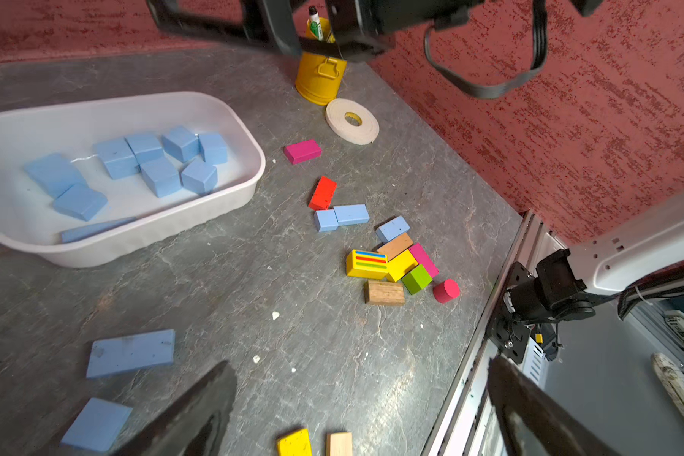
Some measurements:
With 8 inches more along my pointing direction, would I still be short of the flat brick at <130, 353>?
No.
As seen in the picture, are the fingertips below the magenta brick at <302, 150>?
Yes.
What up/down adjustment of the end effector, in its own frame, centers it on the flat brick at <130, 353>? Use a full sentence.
The up/down move of the end effector in its own frame that lines it up with the flat brick at <130, 353> is 5 inches down.
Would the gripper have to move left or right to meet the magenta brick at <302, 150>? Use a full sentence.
Aligning the TCP with the magenta brick at <302, 150> requires a shift to the left.
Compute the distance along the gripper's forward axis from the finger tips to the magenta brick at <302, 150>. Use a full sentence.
The gripper's remaining advance to be level with the magenta brick at <302, 150> is 16 inches.
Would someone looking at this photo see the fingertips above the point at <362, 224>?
No.
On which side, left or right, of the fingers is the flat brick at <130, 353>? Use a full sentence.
Relative to my fingers, the flat brick at <130, 353> is on my left.
